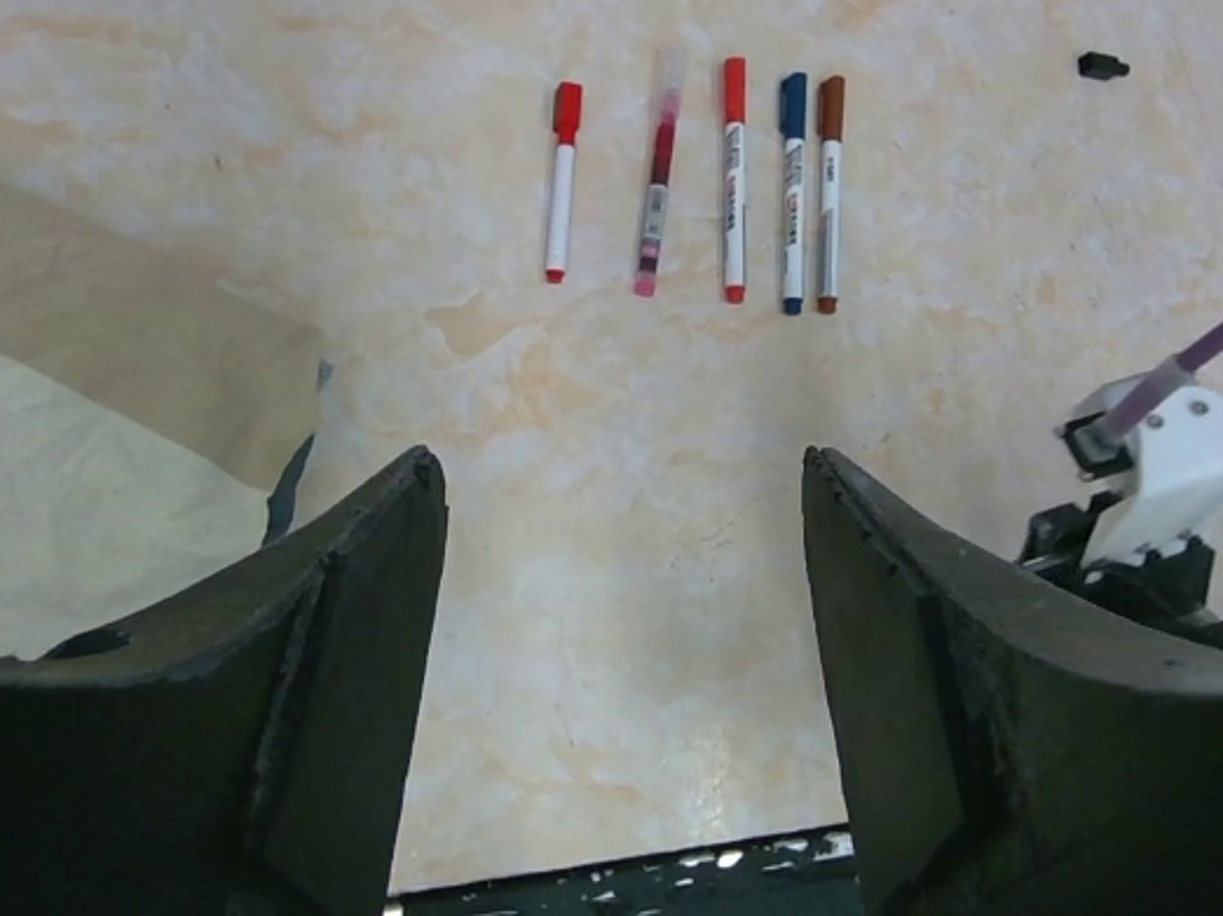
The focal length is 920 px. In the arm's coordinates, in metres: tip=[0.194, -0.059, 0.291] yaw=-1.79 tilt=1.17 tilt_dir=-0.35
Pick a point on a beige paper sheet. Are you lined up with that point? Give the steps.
Beige paper sheet: pixel (24, 401)
Where the gripper would land if it went straight down: (448, 563)
Error right in the picture ≈ -0.166 m
Error up in the picture ≈ 0.054 m
Picture right, in the arm's axes = (cos(yaw), sin(yaw)) = (cos(-1.79), sin(-1.79)) = (-0.217, -0.976)
Picture up, in the arm's axes = (-sin(yaw), cos(yaw)) = (0.976, -0.217)
Move = error right × picture right + error up × picture up = -0.166 × (-0.217, -0.976) + 0.054 × (0.976, -0.217) = (0.089, 0.150) m
Target = tip + move = (0.194, -0.059) + (0.089, 0.150) = (0.283, 0.091) m
Length of the move = √(0.089² + 0.150²) = 0.174 m
Lined up (within 0.02 m)? 0.174 ≥ 0.02, so no
